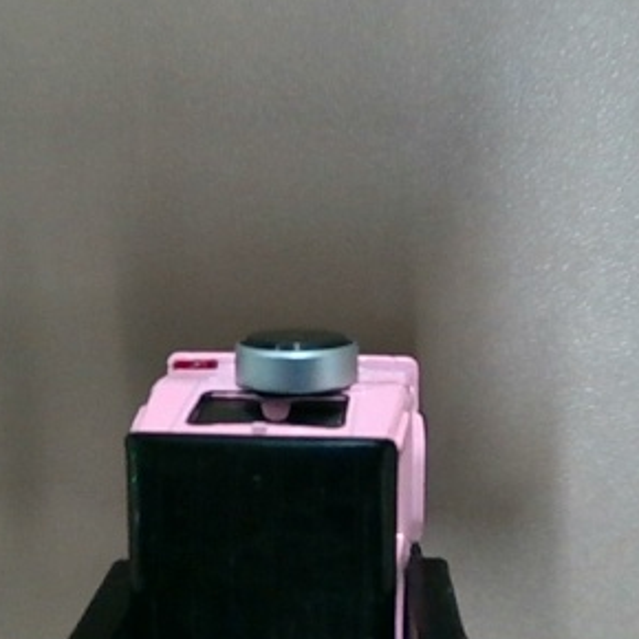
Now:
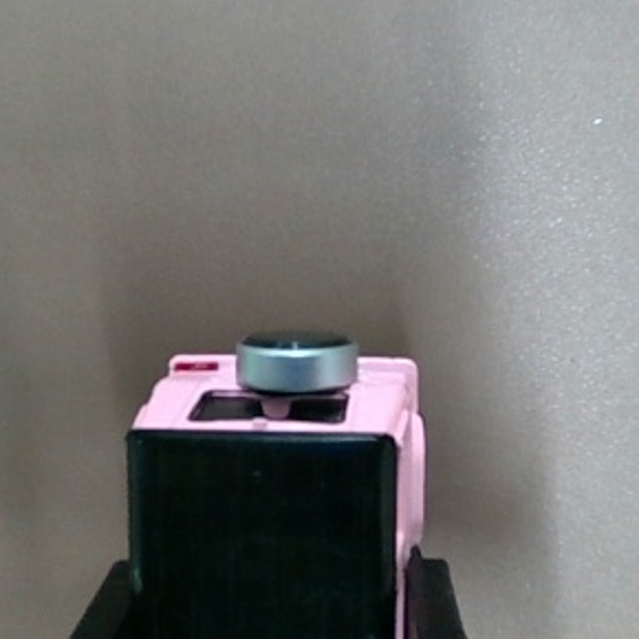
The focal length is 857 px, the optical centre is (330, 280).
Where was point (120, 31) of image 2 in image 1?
out of view
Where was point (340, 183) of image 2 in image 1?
out of view
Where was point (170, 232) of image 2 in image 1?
[324, 30]
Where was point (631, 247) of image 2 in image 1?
out of view
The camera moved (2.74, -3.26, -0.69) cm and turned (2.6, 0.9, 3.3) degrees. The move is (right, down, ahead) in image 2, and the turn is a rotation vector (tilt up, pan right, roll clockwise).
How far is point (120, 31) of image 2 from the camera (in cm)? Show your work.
Same point in image 1: out of view, so can't triangulate
Depth ~ 18.1 cm
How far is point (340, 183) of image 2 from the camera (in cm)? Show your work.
Same point in image 1: out of view, so can't triangulate
Depth ~ 17.9 cm
